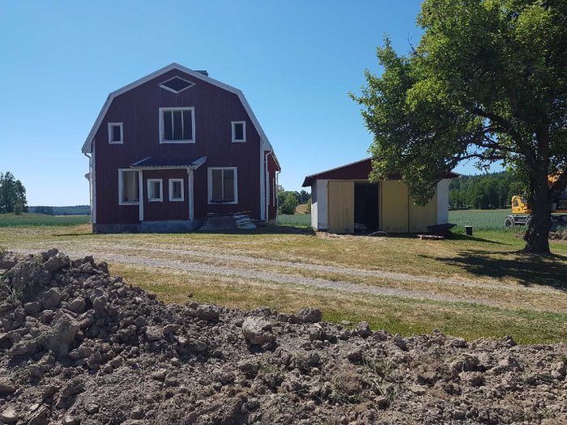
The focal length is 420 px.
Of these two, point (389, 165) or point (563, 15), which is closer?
point (563, 15)

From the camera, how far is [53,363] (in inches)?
181

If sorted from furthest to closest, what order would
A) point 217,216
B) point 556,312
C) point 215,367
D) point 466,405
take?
point 217,216
point 556,312
point 215,367
point 466,405

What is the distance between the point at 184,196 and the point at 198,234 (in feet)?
11.7

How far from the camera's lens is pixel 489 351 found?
15.4ft

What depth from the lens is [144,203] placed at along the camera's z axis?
72.5 feet

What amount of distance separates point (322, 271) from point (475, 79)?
23.2ft

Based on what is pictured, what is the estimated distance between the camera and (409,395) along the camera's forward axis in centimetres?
384

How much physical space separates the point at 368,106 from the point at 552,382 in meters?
13.1

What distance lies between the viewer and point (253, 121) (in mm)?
22703

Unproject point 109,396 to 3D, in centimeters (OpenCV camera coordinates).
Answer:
(-168, 178, 411)

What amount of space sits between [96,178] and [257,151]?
8983mm

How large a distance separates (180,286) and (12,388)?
373cm

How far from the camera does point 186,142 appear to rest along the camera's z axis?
910 inches

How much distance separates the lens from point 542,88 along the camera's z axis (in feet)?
40.8

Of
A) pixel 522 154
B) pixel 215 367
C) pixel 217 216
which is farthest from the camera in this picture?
pixel 217 216

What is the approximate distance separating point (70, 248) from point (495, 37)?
13868mm

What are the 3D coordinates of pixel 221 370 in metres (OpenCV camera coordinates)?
(-0.64, 1.62, 4.37)

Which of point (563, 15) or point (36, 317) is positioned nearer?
point (36, 317)

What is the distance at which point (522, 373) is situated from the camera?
415 cm

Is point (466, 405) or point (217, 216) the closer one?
point (466, 405)

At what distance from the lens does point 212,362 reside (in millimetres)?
4562

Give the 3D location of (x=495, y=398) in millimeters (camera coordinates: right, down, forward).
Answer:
(1892, 1664, 3795)
